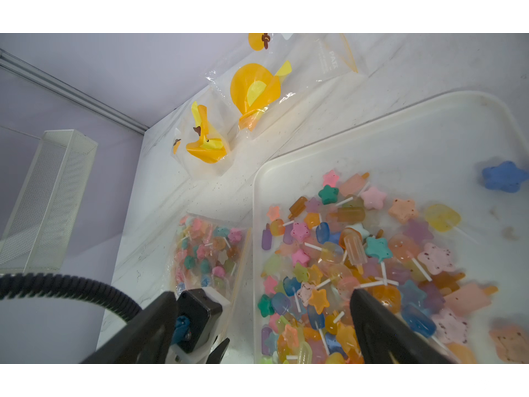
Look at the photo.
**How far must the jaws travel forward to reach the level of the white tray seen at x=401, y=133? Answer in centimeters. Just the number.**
14.8

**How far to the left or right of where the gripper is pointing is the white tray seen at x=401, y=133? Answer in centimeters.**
15.3 to the right

